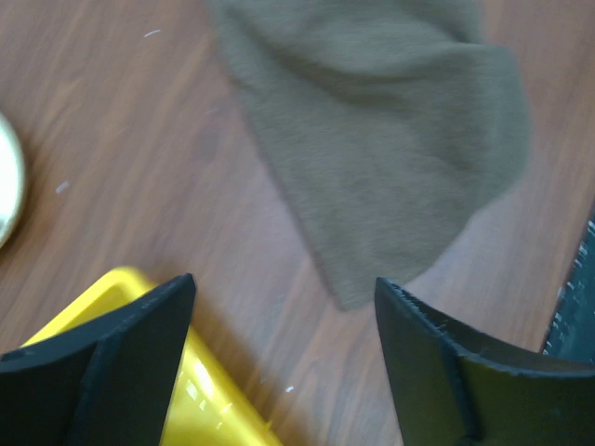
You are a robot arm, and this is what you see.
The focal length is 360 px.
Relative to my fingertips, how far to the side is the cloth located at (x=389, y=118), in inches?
Right by 3.8 in
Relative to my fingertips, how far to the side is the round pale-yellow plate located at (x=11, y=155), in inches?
Left by 11.2 in
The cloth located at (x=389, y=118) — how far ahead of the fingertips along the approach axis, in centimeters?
24.0 cm
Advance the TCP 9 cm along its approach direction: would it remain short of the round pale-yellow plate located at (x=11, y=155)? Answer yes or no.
Yes
